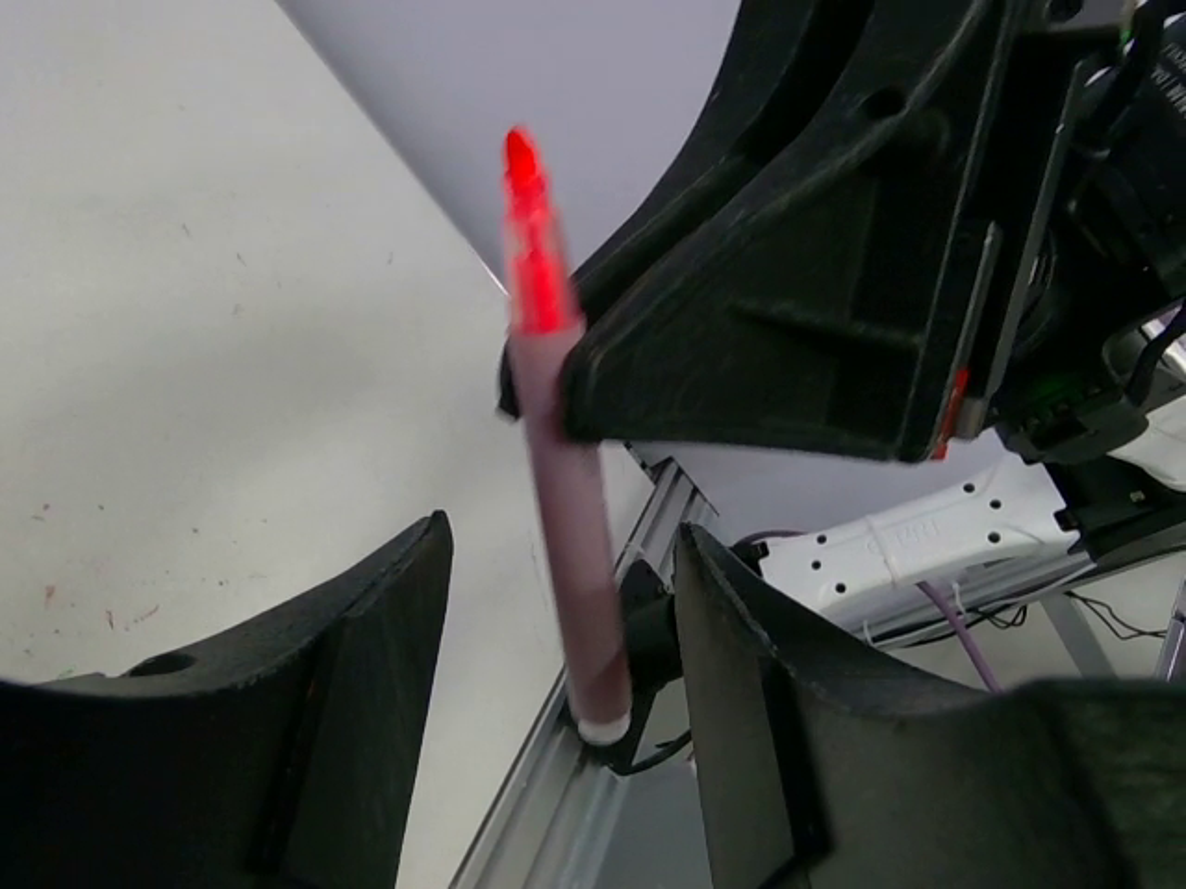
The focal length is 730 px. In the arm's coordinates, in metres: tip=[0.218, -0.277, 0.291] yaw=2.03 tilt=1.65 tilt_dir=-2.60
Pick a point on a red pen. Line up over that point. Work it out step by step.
Red pen: at (545, 310)
Spot straight below the gripper: (561, 535)
Gap right in the picture ≈ -0.043 m
Gap up in the picture ≈ -0.008 m (as if seen from straight overhead; perspective puts the point's pixel above the landing spot)
Picture right, in the arm's axes = (cos(yaw), sin(yaw)) = (cos(2.03), sin(2.03)) = (-0.443, 0.896)
Picture up, in the arm's axes = (-sin(yaw), cos(yaw)) = (-0.896, -0.443)
Move = gap right × picture right + gap up × picture up = -0.043 × (-0.443, 0.896) + (-0.008) × (-0.896, -0.443) = (0.026, -0.035) m
New position = tip + move = (0.218, -0.277) + (0.026, -0.035) = (0.244, -0.312) m
Length of the move = √(0.026² + (-0.035)²) = 0.044 m
Lined up before the move (within 0.02 m)? 0.044 ≥ 0.02, so no
